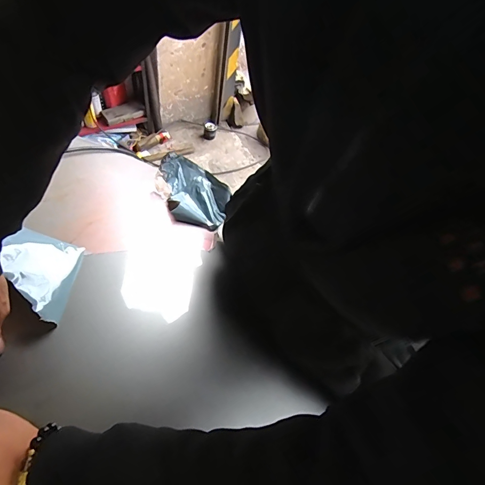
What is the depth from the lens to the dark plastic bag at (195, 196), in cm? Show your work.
Opposite edges: (159, 170), (231, 192)
Physical size across the line of sight ~ 14.1 cm
Size in the image = sqrt((231 - 159)**2 + (192 - 170)**2) = 75 px
Focal length ~ 350 px
Depth = focal length * physical size / size in the image = 350 * 14.1 / 75 = 65.8 cm
